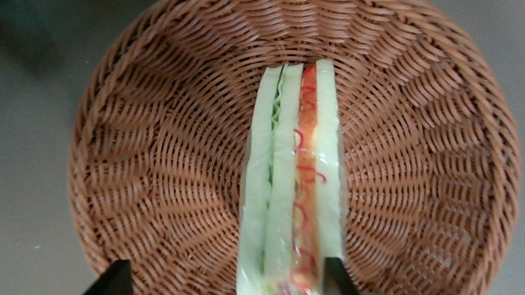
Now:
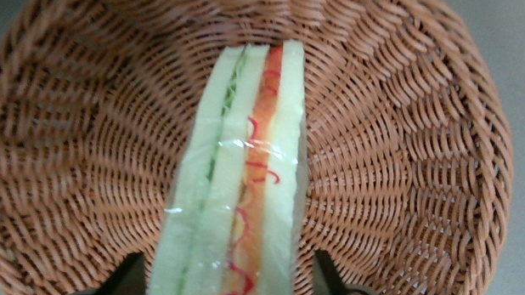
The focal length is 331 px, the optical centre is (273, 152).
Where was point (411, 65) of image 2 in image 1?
[426, 72]
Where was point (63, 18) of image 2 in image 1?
[137, 57]
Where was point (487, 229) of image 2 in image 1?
[500, 208]
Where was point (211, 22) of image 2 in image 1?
[251, 46]
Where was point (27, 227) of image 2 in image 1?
[112, 227]
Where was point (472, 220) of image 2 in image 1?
[487, 201]
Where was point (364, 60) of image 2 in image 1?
[384, 69]
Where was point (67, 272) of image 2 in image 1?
[144, 264]
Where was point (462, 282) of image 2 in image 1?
[482, 255]
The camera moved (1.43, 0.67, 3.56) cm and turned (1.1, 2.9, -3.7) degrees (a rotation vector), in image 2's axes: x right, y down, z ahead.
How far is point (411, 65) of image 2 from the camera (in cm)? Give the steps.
In image 1: (426, 72)
Lens distortion: small
Corrected for the turn = (426, 72) rotated by (-1.1, -2.9, 3.7) degrees = (410, 90)
Disparity in y = 90 − 65 = 25 px
Pixels from centre = 90 − 152 = -62 px
Depth = (focal length × move down − pixels from centre × move ahead) / disparity = (331 × 0.67 − (-62) × 3.56) / 25 = (221.77 − (-220.72)) / 25 = 442.49 / 25 = 17.7 cm
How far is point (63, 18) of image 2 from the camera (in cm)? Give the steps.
In image 1: (137, 57)
Lens distortion: small
Corrected for the turn = (137, 57) rotated by (-1.1, -2.9, 3.7) degrees = (124, 53)
Disparity in x = 124 − 63 = 61 px
Pixels from centre = 124 − 273 = -149 px
Depth = (focal length × move right − pixels from centre × move ahead) / disparity = (331 × 1.43 − (-149) × 3.56) / 61 = (473.33 − (-530.44)) / 61 = 1003.77 / 61 = 16.5 cm
